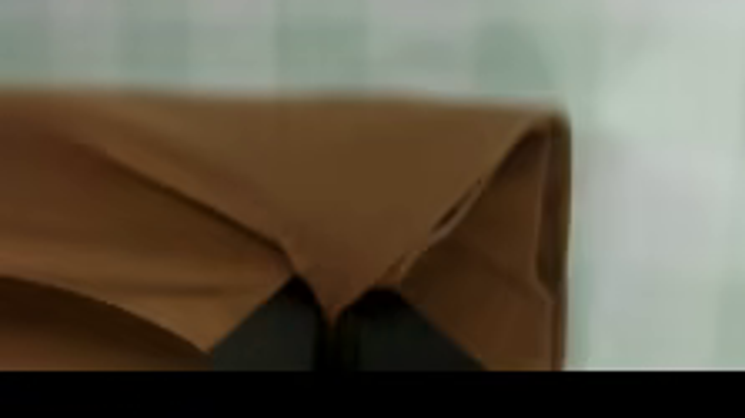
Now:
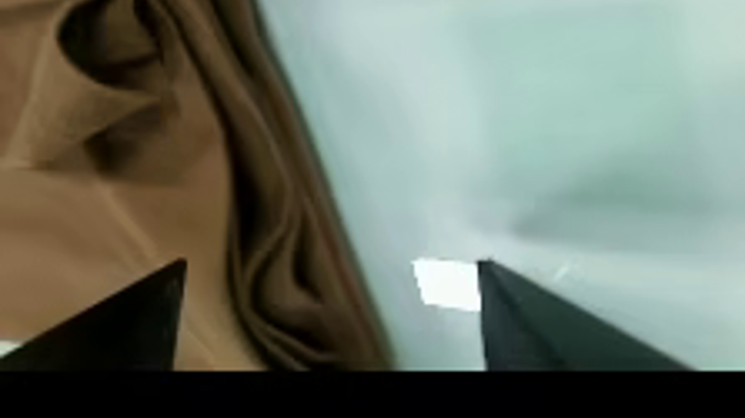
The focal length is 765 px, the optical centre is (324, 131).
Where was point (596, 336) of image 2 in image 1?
on the gripper
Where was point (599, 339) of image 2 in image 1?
on the gripper
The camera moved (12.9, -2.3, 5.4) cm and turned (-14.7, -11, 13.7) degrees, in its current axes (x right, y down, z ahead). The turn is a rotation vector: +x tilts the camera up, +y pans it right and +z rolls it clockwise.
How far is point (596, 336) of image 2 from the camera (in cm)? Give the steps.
Same point in image 1: it moves with the camera, so can't triangulate
Depth ≈ 14.6 cm
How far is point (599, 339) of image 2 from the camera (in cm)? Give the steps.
Same point in image 1: it moves with the camera, so can't triangulate
Depth ≈ 14.4 cm
